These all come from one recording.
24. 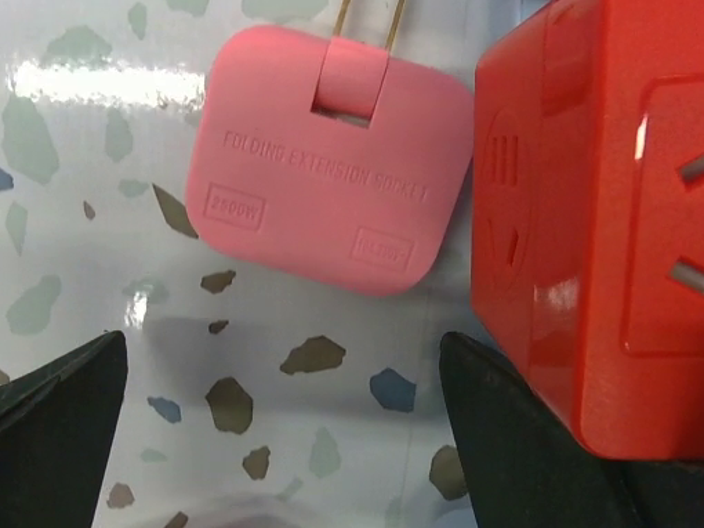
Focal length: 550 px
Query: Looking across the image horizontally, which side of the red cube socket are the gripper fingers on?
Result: left
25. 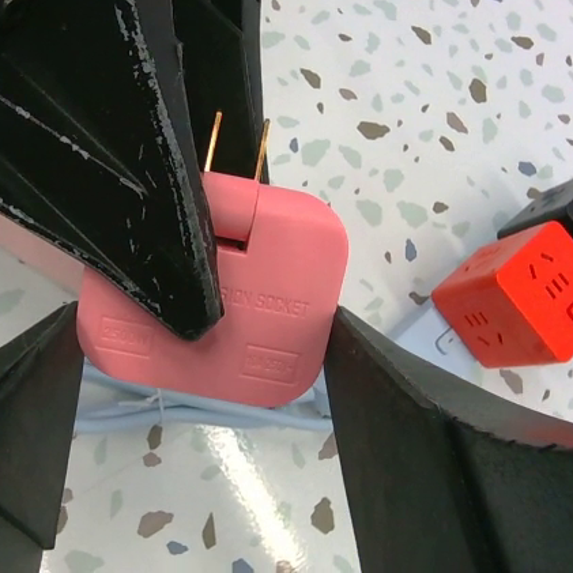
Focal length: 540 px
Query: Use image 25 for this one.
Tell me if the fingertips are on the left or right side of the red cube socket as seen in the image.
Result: left
